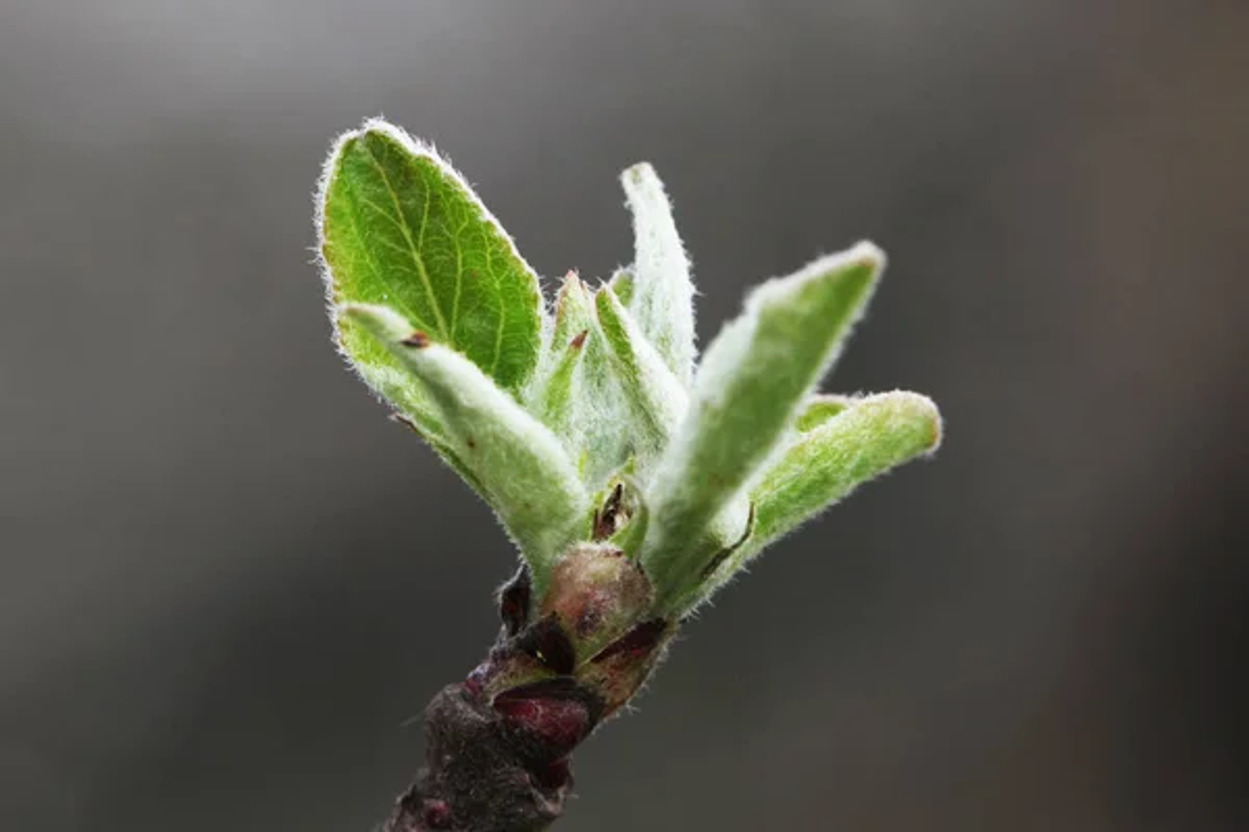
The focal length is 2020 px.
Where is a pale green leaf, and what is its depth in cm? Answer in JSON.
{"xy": [748, 406], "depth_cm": 7.7}
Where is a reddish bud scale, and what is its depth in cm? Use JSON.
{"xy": [548, 720], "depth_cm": 8.3}
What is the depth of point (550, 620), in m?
0.08
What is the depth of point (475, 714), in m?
0.08
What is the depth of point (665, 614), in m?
0.09
